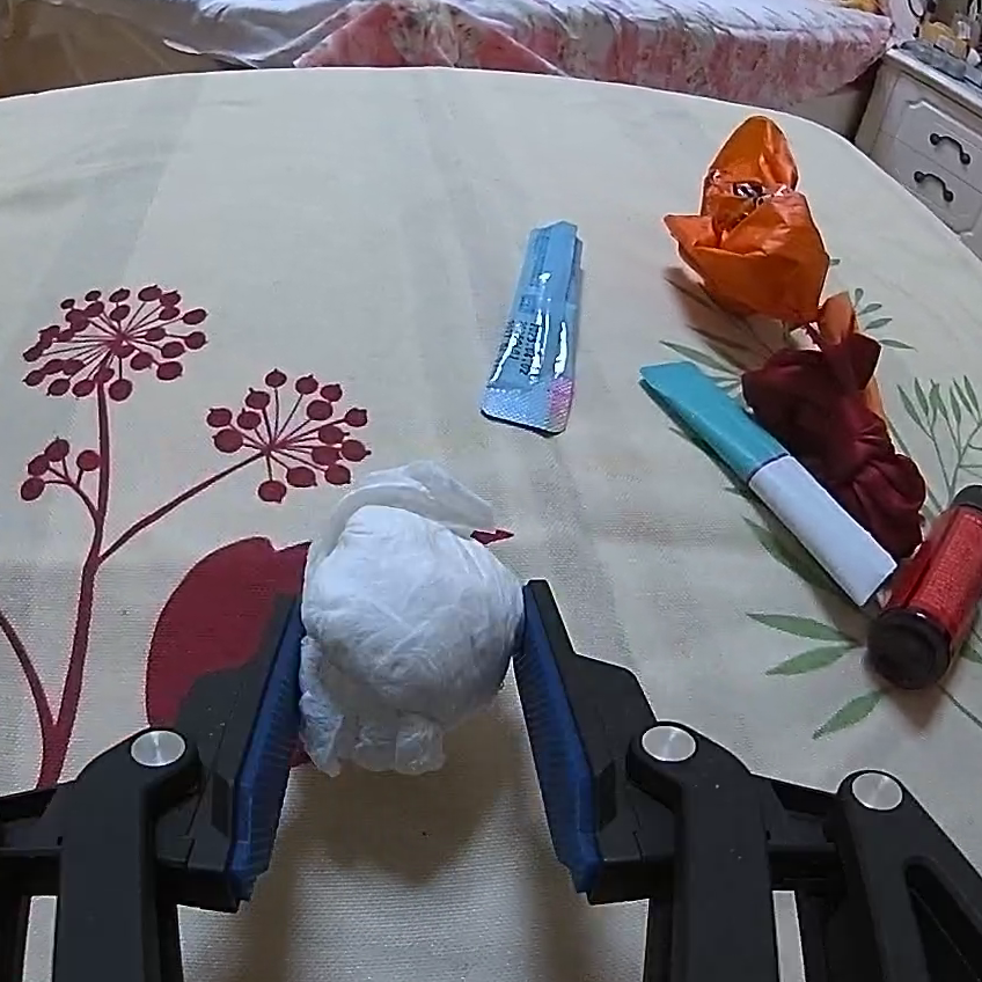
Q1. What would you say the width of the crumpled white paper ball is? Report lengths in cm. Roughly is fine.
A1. 3 cm

